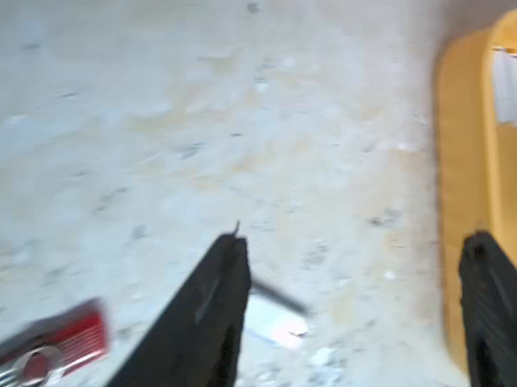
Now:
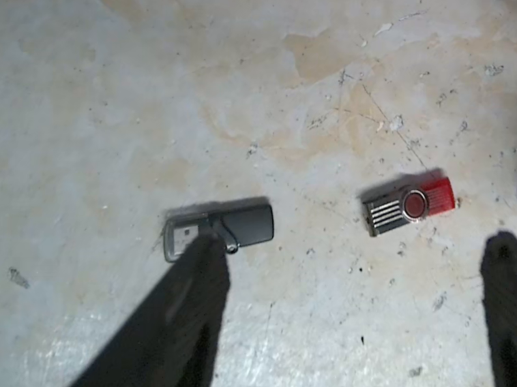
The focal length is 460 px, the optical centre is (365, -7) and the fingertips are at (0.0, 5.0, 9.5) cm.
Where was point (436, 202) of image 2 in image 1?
[76, 352]
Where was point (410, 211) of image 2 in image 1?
[27, 380]
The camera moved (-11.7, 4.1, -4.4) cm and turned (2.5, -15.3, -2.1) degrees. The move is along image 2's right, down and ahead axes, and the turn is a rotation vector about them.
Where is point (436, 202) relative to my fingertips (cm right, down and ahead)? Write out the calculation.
In image 1: (76, 352)
Lens distortion: small
Corrected for the turn = (76, 352) rotated by (-2.5, 15.3, 2.1) degrees = (208, 331)
Parallax in x = 208 - 436 = -228 px
Pixels from centre = 208 - 365 = -157 px
Depth = (focal length · move right - pixels from centre · move ahead) / parallax = (460 · (-11.7) - (-157) · (-4.4)) / (-228) = (-5382 - 690.8) / (-228) = -6072.8 / (-228) = 26.6 cm
Right of the camera ≈ 4.1 cm
Down from the camera ≈ 11.4 cm
From the fingertips = (right, down, depth) - fingertips = (4.1, 11.4, 26.6) - (0.0, 5.0, 9.5) = (4.1, 6.4, 17.1) cm
If I closed now, would that point be between the fingertips? no
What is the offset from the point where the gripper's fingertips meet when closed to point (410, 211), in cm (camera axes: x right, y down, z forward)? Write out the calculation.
In image 1: (27, 380)
Lens distortion: small
Corrected for the turn = (27, 380) rotated by (-2.5, 15.3, 2.1) degrees = (169, 347)
Parallax in x = 169 - 410 = -241 px
Pixels from centre = 169 - 365 = -196 px
Depth = (focal length · move right - pixels from centre · move ahead) / parallax = (460 · (-11.7) - (-196) · (-4.4)) / (-241) = (-5382 - 862.4) / (-241) = -6244.4 / (-241) = 25.9 cm
Right of the camera ≈ 2.5 cm
Down from the camera ≈ 11.5 cm
From the fingertips = (right, down, depth) - fingertips = (2.5, 11.5, 25.9) - (0.0, 5.0, 9.5) = (2.5, 6.5, 16.4) cm
If I closed now, would that point be between the fingertips? no
